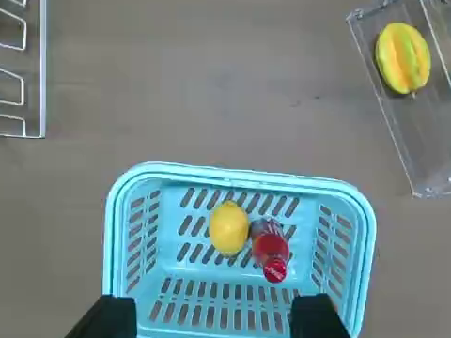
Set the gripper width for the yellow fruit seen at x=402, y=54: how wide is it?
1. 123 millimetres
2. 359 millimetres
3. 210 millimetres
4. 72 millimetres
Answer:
4.
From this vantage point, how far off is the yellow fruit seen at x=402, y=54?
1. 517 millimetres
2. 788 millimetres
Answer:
1.
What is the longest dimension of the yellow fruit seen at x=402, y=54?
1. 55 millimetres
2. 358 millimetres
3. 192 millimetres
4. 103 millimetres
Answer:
4.
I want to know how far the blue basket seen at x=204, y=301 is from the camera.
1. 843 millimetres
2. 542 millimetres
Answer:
2.
